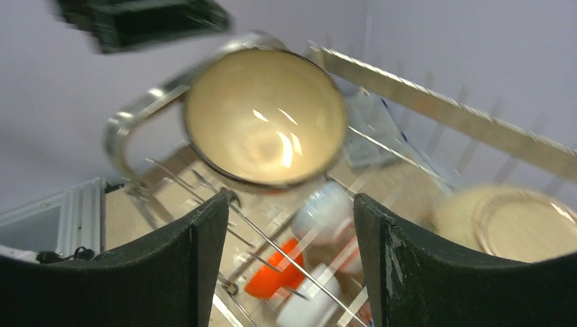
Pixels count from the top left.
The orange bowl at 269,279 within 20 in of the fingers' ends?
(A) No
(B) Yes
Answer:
(B)
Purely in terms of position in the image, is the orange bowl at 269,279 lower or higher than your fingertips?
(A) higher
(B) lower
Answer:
(B)
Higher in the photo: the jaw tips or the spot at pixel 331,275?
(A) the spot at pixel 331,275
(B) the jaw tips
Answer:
(B)
